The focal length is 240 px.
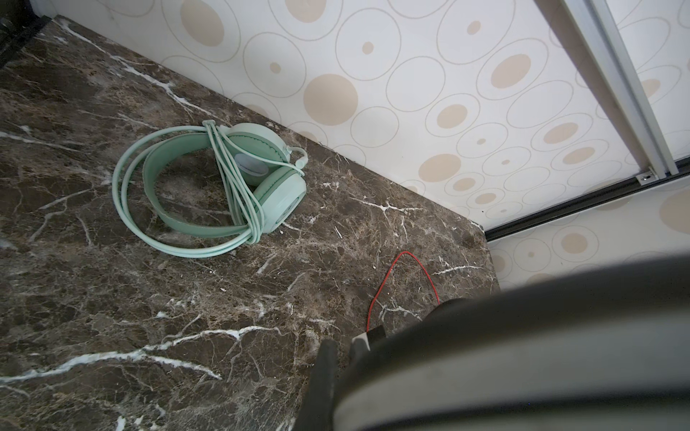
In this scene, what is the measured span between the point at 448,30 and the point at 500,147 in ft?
1.023

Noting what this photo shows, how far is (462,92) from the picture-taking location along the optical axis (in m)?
0.451

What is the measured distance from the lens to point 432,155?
59.2 centimetres

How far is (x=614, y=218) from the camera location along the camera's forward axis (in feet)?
2.166

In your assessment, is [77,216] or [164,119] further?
[164,119]

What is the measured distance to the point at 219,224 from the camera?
0.357m

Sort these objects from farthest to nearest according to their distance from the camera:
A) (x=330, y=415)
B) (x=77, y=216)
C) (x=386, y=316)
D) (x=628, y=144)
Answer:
(x=628, y=144)
(x=386, y=316)
(x=77, y=216)
(x=330, y=415)

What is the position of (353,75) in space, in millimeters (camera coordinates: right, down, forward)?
(21, -231, 425)

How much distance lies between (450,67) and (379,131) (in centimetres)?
17.1

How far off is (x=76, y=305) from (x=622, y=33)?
774 millimetres

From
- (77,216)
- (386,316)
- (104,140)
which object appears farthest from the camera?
(386,316)

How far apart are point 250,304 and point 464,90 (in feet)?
1.638

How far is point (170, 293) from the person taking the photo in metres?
0.294

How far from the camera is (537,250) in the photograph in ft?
2.580

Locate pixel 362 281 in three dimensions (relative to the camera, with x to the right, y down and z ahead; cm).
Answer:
(3.9, 12.1, 46.9)

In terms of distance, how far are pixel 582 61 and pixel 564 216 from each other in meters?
0.516

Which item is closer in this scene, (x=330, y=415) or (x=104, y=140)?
(x=330, y=415)

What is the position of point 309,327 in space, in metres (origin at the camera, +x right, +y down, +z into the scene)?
(-0.050, 0.164, 0.377)

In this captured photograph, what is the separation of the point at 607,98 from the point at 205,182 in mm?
721

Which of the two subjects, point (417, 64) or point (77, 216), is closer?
point (77, 216)

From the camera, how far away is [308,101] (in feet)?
1.532

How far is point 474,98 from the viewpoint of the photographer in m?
0.460

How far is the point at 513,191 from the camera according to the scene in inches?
27.87
